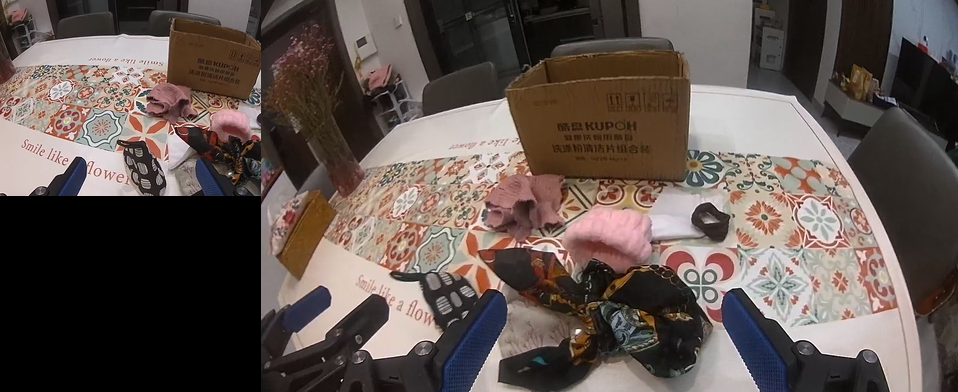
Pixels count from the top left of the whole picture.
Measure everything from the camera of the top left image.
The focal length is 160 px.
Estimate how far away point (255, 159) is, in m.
0.221
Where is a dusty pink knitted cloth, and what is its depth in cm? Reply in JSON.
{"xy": [169, 100], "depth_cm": 33.1}
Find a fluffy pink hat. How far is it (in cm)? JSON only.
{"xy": [231, 125], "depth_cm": 25.4}
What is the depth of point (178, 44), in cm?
30.8
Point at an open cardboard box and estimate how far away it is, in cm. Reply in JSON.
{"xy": [215, 64], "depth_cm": 31.7}
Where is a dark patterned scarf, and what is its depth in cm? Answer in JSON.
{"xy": [246, 162], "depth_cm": 20.8}
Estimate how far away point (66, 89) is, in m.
0.422
